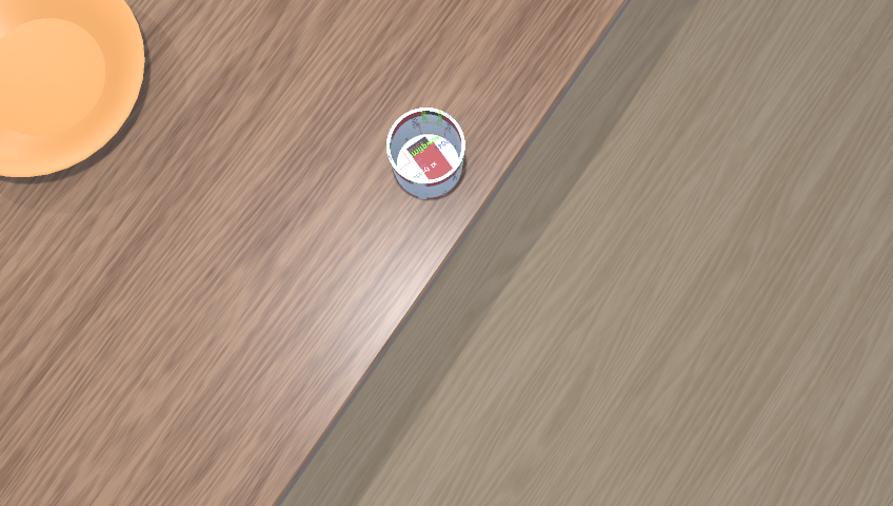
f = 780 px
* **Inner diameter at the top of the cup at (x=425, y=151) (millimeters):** 47 millimeters
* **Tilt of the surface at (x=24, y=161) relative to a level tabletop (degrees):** 29°
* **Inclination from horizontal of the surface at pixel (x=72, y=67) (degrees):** 0°
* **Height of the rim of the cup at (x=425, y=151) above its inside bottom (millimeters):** 44 millimeters
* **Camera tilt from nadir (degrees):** 10°
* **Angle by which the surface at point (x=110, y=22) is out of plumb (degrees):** 61°
